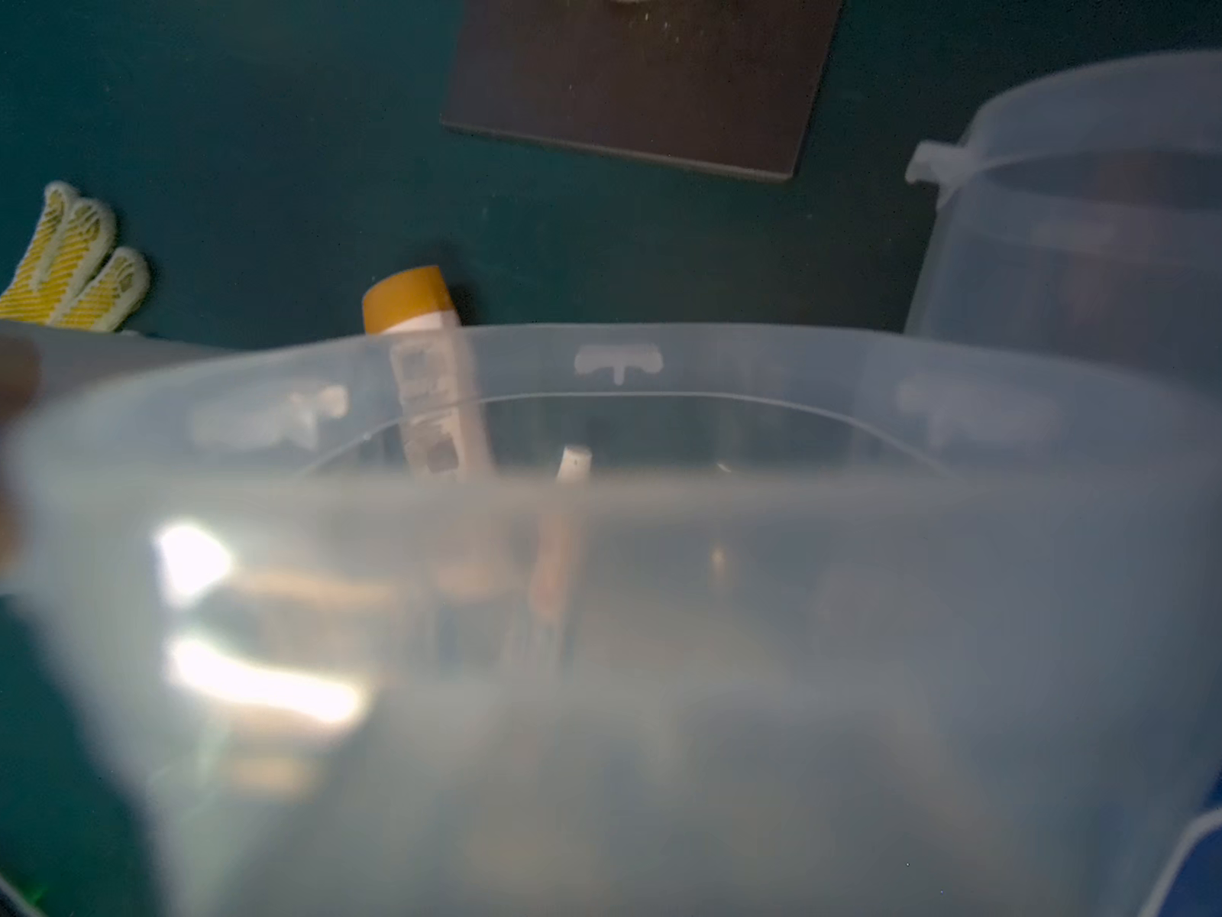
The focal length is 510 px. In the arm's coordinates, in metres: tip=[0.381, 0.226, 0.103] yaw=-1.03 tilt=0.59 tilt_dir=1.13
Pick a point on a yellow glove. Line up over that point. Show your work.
Yellow glove: pixel (57, 294)
Spot straight below the gripper: (703, 590)
Gap right in the picture ≈ -0.389 m
Gap up in the picture ≈ 0.127 m
Picture right, in the arm's axes = (cos(yaw), sin(yaw)) = (cos(-1.03), sin(-1.03)) = (0.515, -0.857)
Picture up, in the arm's axes = (-sin(yaw), cos(yaw)) = (0.857, 0.515)
Move = gap right · picture right + gap up · picture up = -0.389 · (0.515, -0.857) + 0.127 · (0.857, 0.515) = (-0.091, 0.399) m
Target = tip + move = (0.381, 0.226) + (-0.091, 0.399) = (0.290, 0.625) m
Length of the move = √((-0.091)² + 0.399²) = 0.409 m
Lined up before moving (within 0.02 m)? 0.409 ≥ 0.02, so no
